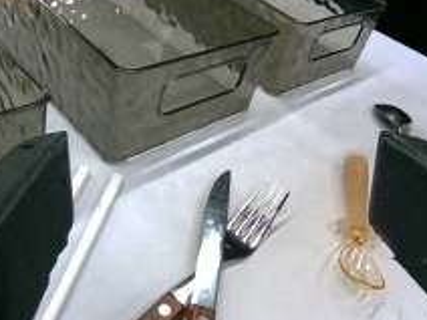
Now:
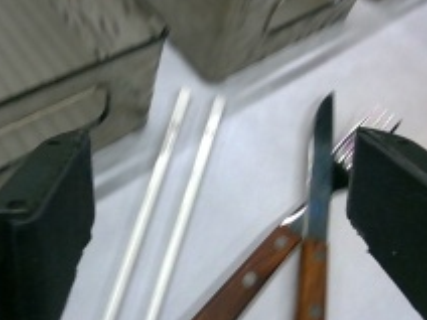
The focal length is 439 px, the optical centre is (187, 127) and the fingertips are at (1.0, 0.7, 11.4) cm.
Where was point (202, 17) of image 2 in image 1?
[98, 98]
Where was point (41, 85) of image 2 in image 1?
out of view
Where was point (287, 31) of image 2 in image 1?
[185, 114]
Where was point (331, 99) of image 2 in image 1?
[228, 177]
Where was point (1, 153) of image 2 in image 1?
out of view
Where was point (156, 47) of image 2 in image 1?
[38, 111]
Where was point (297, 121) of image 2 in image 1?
[194, 198]
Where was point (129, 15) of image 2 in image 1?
[21, 89]
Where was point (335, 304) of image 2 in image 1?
out of view
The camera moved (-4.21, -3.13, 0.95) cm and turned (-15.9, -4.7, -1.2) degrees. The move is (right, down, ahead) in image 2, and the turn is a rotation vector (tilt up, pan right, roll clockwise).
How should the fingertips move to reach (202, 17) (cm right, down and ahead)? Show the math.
Same point in image 1: (98, 98)
Lens distortion: small
With the camera's turn undone = (98, 98) rotated by (15.9, 4.7, 1.2) degrees = (133, -30)
Disparity in x = 133 - 202 = -69 px
Pixels from centre = 133 - 187 = -54 px
Depth = (focal length × move right - pixels from centre × move ahead) / disparity = (439 × (-4.21) - (-54) × 0.95) / (-69) = (-1848.19 - (-51.3)) / (-69) = -1796.89 / (-69) = 26.0 cm
Right of the camera = (x - centre x) × depth / focal length = (202 - 187) × 26.0 / 439 = 0.9 cm
Down from the camera = (y - centre y) × depth / focal length = (17 - 127) × 26.0 / 439 = -6.5 cm
From the fingertips = (right, down, depth) - fingertips = (0.9, -6.5, 26.0) - (1.0, 0.7, 11.4) = (-0.1, -7.2, 14.6) cm
Would closing now pinch that exact spot? no
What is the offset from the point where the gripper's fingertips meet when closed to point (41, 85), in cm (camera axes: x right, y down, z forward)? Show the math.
Same point in image 1: out of view, so can't triangulate
Estimated depth ≈ 17.2 cm
Right of the camera = (x - centre x) × depth / focal length = (41 - 187) × 17.2 / 439 = -5.7 cm
Down from the camera = (y - centre y) × depth / focal length = (85 - 127) × 17.2 / 439 = -1.6 cm
From the fingertips = (right, down, depth) - fingertips = (-5.7, -1.6, 17.2) - (1.0, 0.7, 11.4) = (-6.7, -2.3, 5.8) cm
Would closing now pinch that exact spot? no
